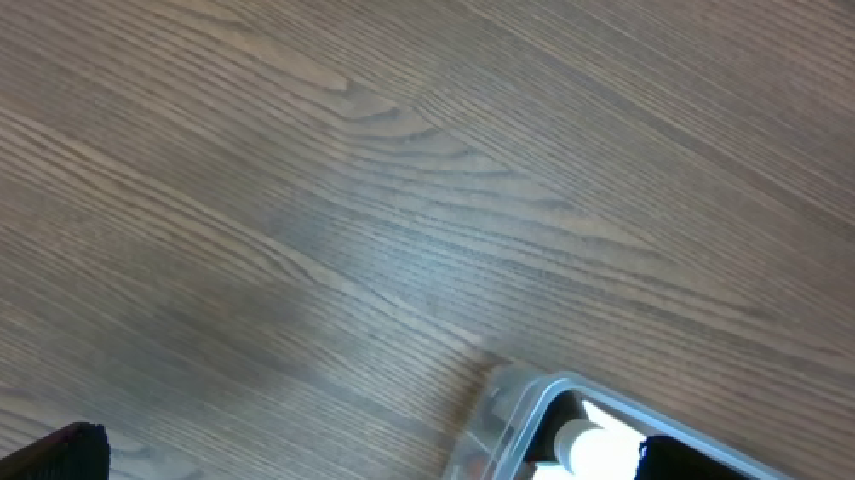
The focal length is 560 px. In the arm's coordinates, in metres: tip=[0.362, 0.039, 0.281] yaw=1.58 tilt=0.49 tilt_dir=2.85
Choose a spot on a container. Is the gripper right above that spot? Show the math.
Container: pixel (510, 446)
Going straight down, the gripper lands at: (303, 313)
Gap right in the image ~ 0.109 m
Gap up in the image ~ -0.065 m
Image right, in the arm's axes = (cos(yaw), sin(yaw)) = (cos(1.58), sin(1.58)) = (-0.009, 1.000)
Image up, in the arm's axes = (-sin(yaw), cos(yaw)) = (-1.000, -0.009)
Move = gap right * image right + gap up * image up = 0.109 * (-0.009, 1.000) + (-0.065) * (-1.000, -0.009) = (0.064, 0.110) m
Goal = tip + move = (0.362, 0.039) + (0.064, 0.110) = (0.426, 0.149) m
Length of the move = sqrt(0.064**2 + 0.110**2) = 0.127 m
Lined up (within 0.02 m)? 0.127 >= 0.02, so no
